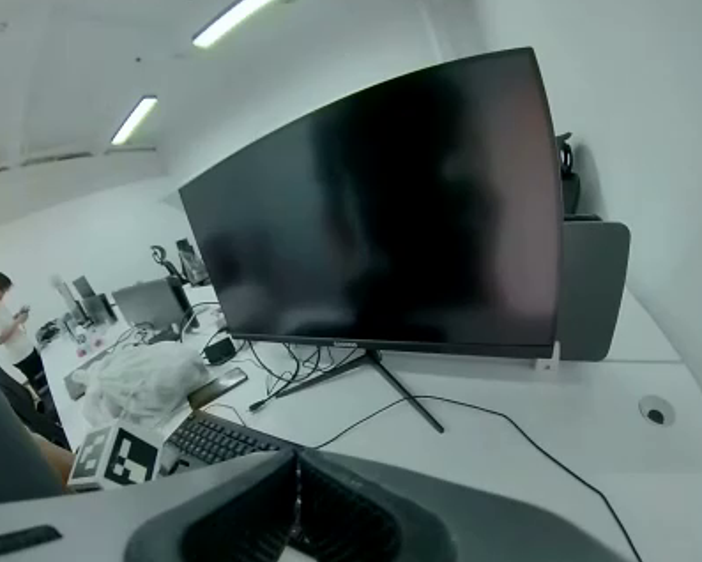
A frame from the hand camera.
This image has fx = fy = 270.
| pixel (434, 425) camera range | 0.372 meters |
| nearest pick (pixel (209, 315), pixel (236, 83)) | pixel (209, 315) |
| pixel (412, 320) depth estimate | 0.382 meters |
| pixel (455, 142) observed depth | 0.287 meters |
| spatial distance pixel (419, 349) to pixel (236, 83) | 3.828 meters |
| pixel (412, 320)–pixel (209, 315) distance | 1.000 meters |
